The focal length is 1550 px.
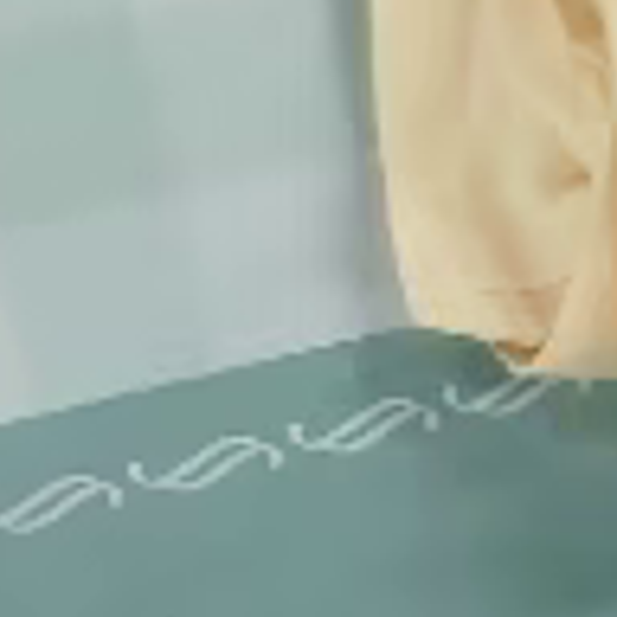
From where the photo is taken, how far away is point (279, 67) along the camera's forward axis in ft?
1.113

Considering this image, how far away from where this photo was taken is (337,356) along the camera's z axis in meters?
0.336

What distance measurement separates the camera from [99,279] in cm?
33.4

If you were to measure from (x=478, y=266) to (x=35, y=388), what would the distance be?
0.099 metres

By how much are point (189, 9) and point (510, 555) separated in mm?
137

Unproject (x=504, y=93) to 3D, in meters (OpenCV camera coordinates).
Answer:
(0.043, -0.047, 0.342)

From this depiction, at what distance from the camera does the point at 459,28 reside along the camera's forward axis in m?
0.343

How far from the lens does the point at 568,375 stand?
0.337 metres

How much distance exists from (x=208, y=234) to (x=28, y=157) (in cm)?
4.1

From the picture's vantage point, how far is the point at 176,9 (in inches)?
13.33

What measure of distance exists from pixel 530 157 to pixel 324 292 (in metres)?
0.054

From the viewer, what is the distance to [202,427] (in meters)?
0.333

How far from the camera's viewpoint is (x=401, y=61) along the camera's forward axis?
13.44 inches

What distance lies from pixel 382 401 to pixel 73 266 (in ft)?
0.235

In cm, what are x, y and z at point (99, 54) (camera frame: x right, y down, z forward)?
(-4.4, -5.3, 33.7)

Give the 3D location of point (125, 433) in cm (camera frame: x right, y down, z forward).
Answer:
(-3.9, 2.7, 33.2)

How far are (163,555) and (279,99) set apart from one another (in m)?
0.101

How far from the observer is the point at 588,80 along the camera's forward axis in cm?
34.4
